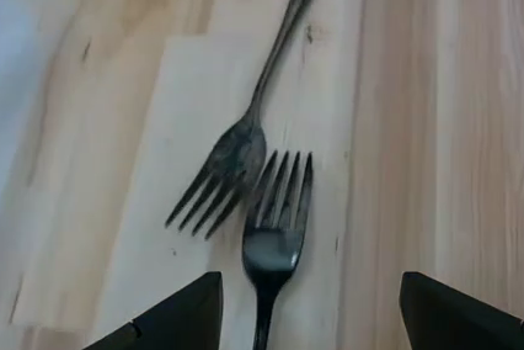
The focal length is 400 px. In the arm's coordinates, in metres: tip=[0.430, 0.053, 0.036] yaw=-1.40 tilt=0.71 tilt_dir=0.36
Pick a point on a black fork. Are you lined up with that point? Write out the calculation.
Black fork: pixel (273, 242)
Where the gripper would land if lowered straight down: (321, 309)
Error right in the picture ≈ -0.016 m
Error up in the picture ≈ 0.024 m
Picture right, in the arm's axes = (cos(yaw), sin(yaw)) = (cos(-1.40), sin(-1.40)) = (0.170, -0.985)
Picture up, in the arm's axes = (-sin(yaw), cos(yaw)) = (0.985, 0.170)
Move = error right × picture right + error up × picture up = -0.016 × (0.170, -0.985) + 0.024 × (0.985, 0.170) = (0.021, 0.020) m
Target = tip + move = (0.430, 0.053) + (0.021, 0.020) = (0.451, 0.073) m
Length of the move = √(0.021² + 0.020²) = 0.029 m
Lined up (within 0.02 m)? 0.029 ≥ 0.02, so no
